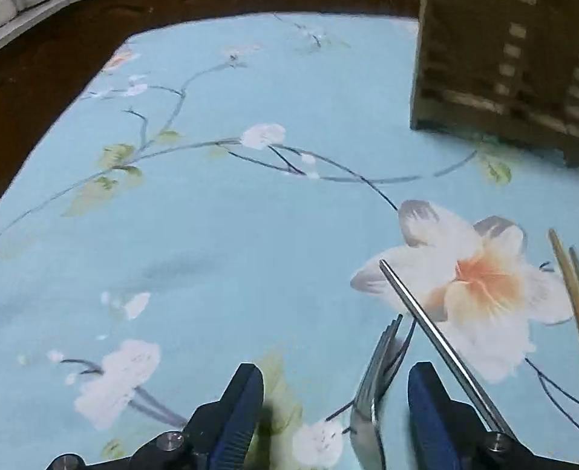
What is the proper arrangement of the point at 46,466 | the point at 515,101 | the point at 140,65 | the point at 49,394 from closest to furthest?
the point at 46,466, the point at 49,394, the point at 515,101, the point at 140,65

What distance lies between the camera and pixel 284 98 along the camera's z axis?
294 mm

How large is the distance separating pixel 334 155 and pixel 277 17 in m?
0.341

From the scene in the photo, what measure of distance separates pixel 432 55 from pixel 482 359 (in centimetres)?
19.2

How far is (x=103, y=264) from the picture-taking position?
7.34 inches

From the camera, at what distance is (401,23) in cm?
44.7

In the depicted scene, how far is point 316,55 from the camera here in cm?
35.8

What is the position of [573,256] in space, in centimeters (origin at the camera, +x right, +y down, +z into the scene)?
(16.5, 0.8, 17.2)

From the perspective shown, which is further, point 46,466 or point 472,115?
point 472,115

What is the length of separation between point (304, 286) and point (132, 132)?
20.4 centimetres

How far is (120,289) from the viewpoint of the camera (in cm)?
17.5

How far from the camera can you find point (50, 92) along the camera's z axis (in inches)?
39.34

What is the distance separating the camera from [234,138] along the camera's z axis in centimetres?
25.5

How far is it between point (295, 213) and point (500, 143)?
0.569 feet

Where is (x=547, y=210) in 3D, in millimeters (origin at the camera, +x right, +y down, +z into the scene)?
(164, -21, 199)

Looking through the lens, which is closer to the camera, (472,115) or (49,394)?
(49,394)

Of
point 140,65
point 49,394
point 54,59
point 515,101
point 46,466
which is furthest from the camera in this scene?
point 54,59

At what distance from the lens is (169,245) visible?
0.192 metres

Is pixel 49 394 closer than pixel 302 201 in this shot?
Yes

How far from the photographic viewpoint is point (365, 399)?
0.435ft

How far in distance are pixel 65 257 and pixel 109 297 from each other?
5.0 centimetres

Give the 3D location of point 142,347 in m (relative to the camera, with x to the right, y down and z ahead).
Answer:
(-0.067, 0.048, 0.153)

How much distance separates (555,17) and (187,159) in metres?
0.261
